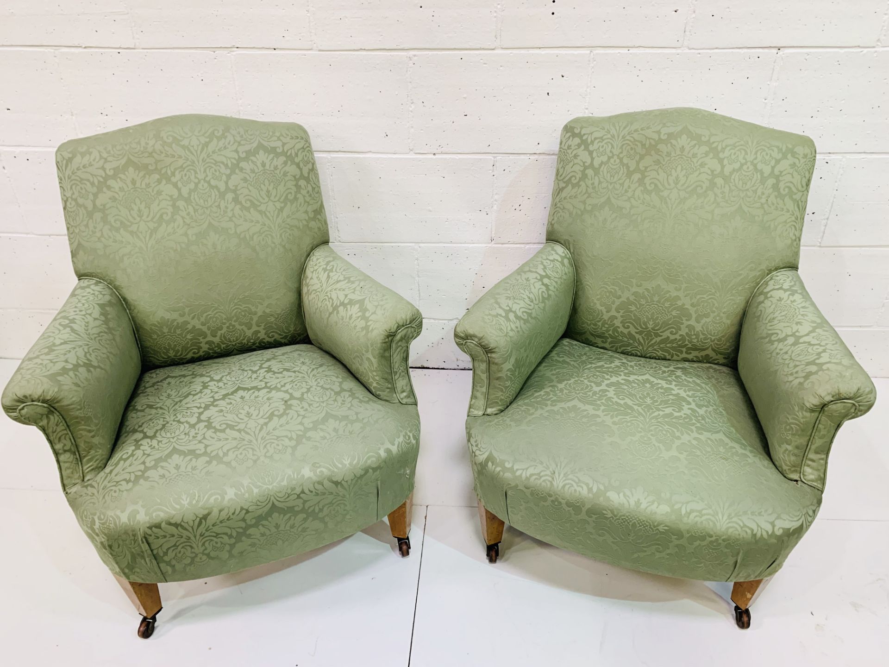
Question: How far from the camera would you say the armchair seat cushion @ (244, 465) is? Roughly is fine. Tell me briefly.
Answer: I'd estimate 1.3 metres.

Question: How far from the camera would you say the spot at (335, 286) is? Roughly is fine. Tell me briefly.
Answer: I'd estimate 1.6 metres.

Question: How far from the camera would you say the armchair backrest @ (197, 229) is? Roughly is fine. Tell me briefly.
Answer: I'd estimate 1.6 metres.

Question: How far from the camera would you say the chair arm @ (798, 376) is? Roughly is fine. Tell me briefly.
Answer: I'd estimate 1.3 metres.

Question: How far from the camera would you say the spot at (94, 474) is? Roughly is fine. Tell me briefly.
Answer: I'd estimate 1.3 metres.

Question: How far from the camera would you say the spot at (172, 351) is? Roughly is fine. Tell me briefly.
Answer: I'd estimate 1.6 metres.

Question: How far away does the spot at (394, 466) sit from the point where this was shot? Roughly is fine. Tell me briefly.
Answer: Close to 1.4 metres.

